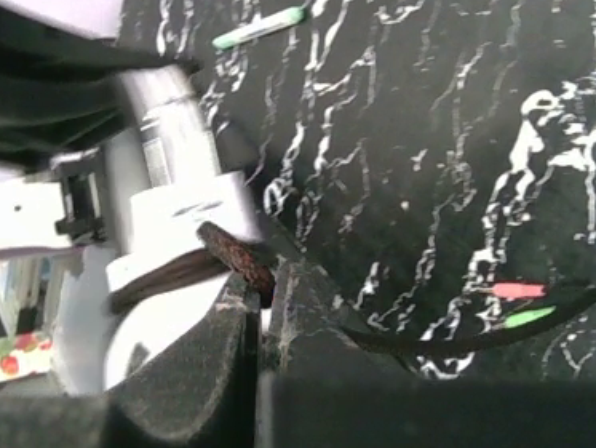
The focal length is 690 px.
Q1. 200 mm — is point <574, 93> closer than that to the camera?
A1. no

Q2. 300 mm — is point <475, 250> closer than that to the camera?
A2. no

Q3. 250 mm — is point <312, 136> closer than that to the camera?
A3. no

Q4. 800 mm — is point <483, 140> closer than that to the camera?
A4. yes

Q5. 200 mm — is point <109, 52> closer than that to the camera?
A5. no

